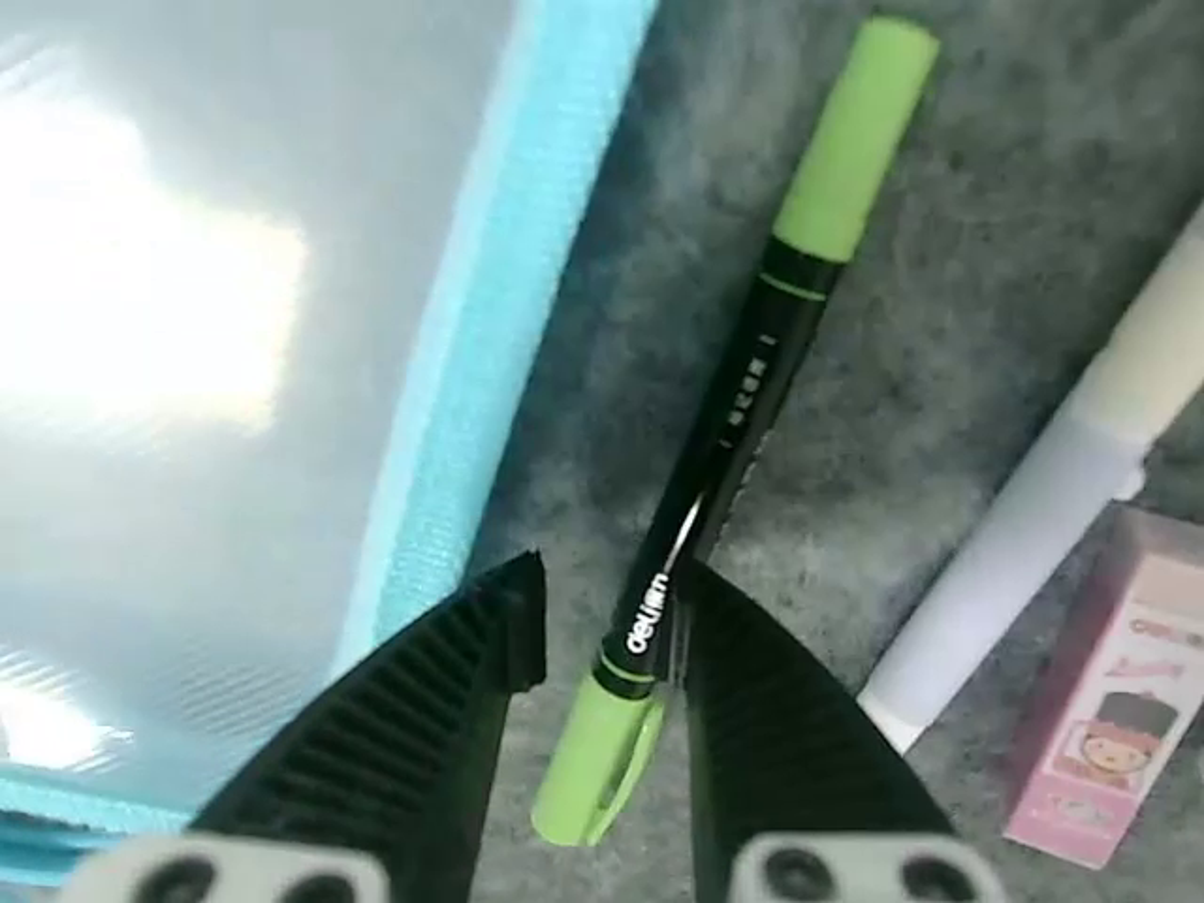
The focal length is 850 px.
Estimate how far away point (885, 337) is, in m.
0.115
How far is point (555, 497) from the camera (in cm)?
12.9
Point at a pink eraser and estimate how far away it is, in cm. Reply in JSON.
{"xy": [1110, 715], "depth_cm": 12.6}
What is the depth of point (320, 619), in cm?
14.3
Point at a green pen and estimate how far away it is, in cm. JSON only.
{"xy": [734, 403], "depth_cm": 11.5}
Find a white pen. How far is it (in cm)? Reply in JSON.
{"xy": [1054, 546], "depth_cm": 12.0}
